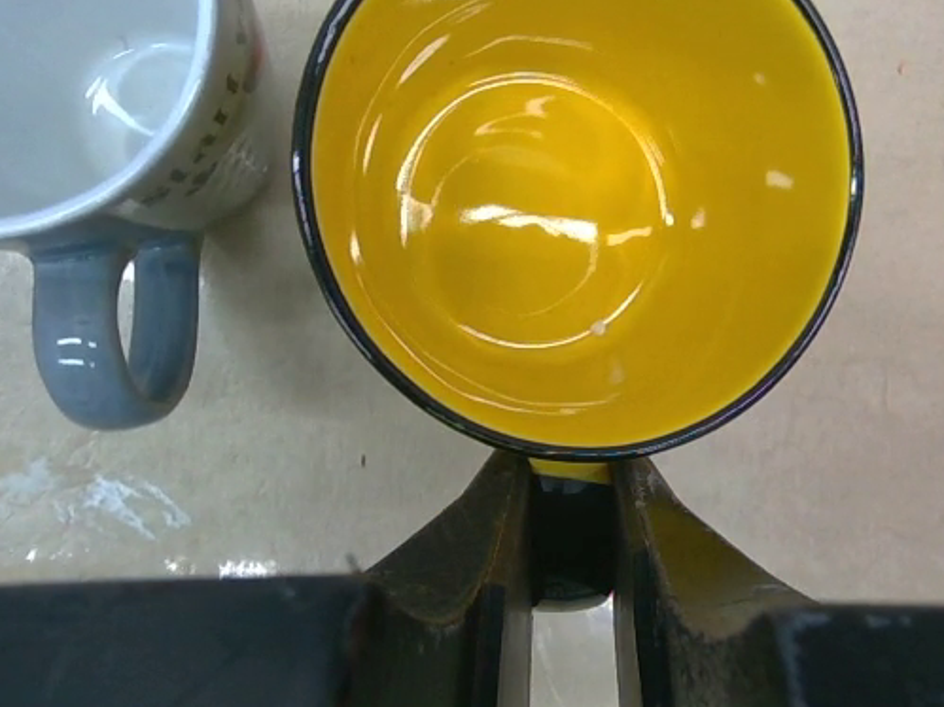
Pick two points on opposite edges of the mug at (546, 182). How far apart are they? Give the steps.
Actual size ~ 8.6 cm
Edge pixels: (294, 182), (861, 182)
Size in the image = 861 - 294 = 567 px
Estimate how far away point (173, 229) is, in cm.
14.0
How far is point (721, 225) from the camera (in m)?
0.139
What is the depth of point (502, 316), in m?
0.147
